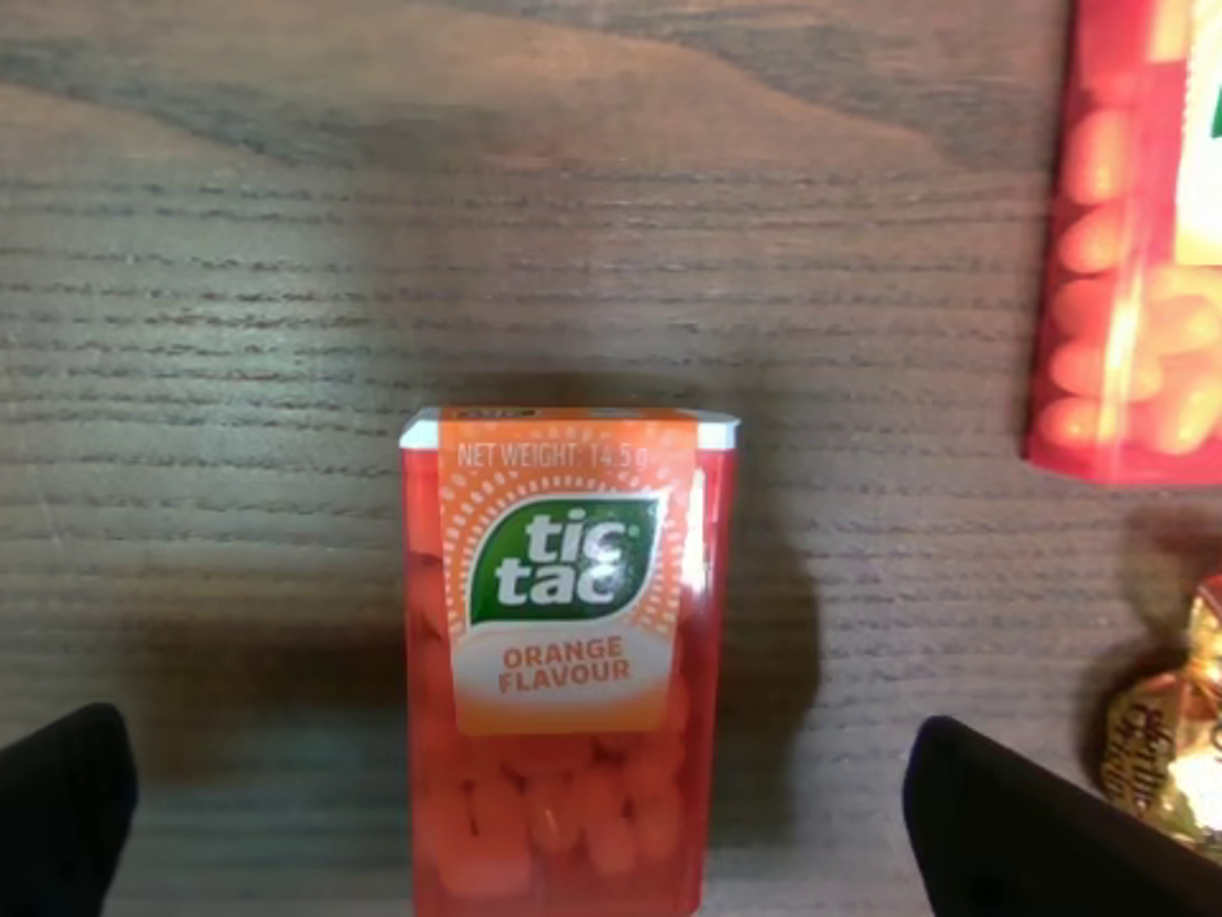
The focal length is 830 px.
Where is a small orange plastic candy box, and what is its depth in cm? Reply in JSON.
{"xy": [566, 500], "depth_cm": 9.2}
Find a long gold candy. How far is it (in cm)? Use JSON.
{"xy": [1200, 755], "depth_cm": 11.0}
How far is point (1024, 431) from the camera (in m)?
0.11
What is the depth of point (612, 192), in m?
0.10
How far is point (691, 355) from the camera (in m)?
0.11
